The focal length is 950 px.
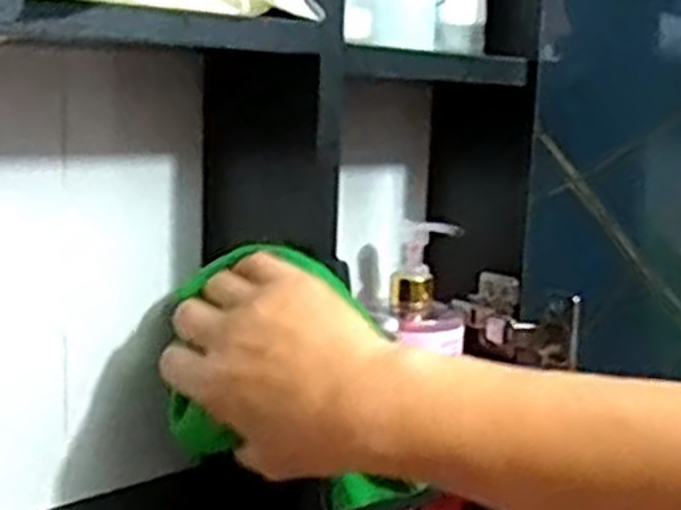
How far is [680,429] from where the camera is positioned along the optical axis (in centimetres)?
33.7

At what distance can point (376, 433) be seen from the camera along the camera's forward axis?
38.3cm

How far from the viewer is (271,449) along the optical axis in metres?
0.427

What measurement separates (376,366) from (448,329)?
0.209 meters

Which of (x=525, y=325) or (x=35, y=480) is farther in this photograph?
(x=525, y=325)

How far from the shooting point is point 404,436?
0.377 meters

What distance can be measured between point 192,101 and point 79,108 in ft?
0.223

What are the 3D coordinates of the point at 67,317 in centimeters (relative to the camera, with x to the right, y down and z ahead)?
(-14.3, 3.3, 49.4)

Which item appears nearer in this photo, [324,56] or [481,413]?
[481,413]

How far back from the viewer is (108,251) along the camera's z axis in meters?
0.505

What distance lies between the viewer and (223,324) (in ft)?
1.481

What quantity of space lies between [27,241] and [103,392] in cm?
9.5

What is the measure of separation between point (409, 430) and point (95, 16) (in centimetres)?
20.6

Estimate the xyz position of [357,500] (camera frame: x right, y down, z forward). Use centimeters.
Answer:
(0.9, 12.4, 47.7)

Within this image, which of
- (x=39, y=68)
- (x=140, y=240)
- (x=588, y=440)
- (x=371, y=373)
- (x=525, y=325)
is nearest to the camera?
(x=588, y=440)

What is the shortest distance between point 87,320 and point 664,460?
30.2 centimetres

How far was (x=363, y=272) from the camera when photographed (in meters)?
0.637

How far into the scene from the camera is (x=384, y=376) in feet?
1.295

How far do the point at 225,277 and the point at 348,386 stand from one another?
10.7cm

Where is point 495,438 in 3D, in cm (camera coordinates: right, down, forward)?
(5.9, 7.1, 36.4)

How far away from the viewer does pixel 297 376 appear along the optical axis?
411mm

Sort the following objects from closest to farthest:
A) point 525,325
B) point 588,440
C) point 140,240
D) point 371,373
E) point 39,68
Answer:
1. point 588,440
2. point 371,373
3. point 39,68
4. point 140,240
5. point 525,325

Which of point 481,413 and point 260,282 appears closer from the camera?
point 481,413
